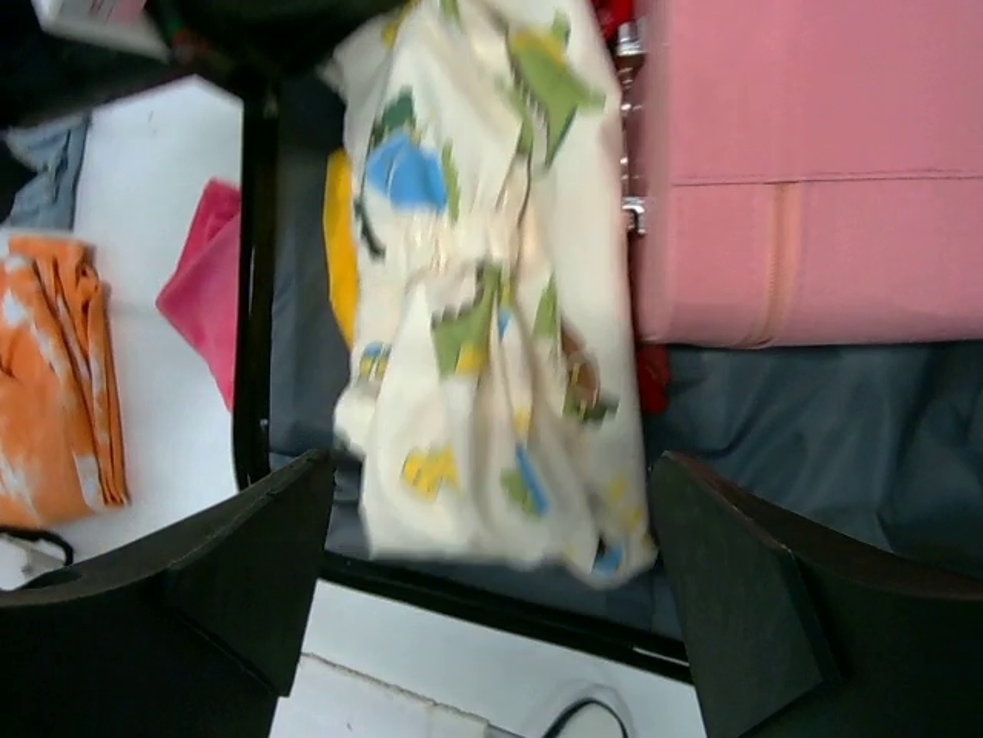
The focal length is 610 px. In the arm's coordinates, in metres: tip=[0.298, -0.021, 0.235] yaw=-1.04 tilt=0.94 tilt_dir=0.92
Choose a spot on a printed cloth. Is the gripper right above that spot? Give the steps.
Printed cloth: at (489, 400)
Going straight down, the gripper lands at: (640, 421)
Offset right in the picture: about -0.064 m
Offset up in the picture: about 0.010 m
Picture right, in the arm's axes = (cos(yaw), sin(yaw)) = (cos(-1.04), sin(-1.04)) = (0.506, -0.862)
Picture up, in the arm's axes = (-sin(yaw), cos(yaw)) = (0.862, 0.506)
Move = offset right * picture right + offset up * picture up = -0.064 * (0.506, -0.862) + 0.010 * (0.862, 0.506) = (-0.024, 0.060) m
Goal = tip + move = (0.298, -0.021) + (-0.024, 0.060) = (0.274, 0.039) m
Distance to move = sqrt((-0.024)^2 + 0.060^2) = 0.065 m
Lined up (within 0.02 m)? 0.065 >= 0.02, so no
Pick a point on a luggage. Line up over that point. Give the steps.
Luggage: at (814, 145)
Going straight down, the gripper lands at: (640, 421)
Offset right in the picture: about 0.073 m
Offset up in the picture: about 0.100 m
Picture right, in the arm's axes = (cos(yaw), sin(yaw)) = (cos(-1.04), sin(-1.04)) = (0.506, -0.862)
Picture up, in the arm's axes = (-sin(yaw), cos(yaw)) = (0.862, 0.506)
Move = offset right * picture right + offset up * picture up = 0.073 * (0.506, -0.862) + 0.100 * (0.862, 0.506) = (0.123, -0.012) m
Goal = tip + move = (0.298, -0.021) + (0.123, -0.012) = (0.421, -0.033) m
Distance to move = sqrt(0.123^2 + (-0.012)^2) = 0.124 m
Lined up to begin with (within 0.02 m)? 0.124 >= 0.02, so no
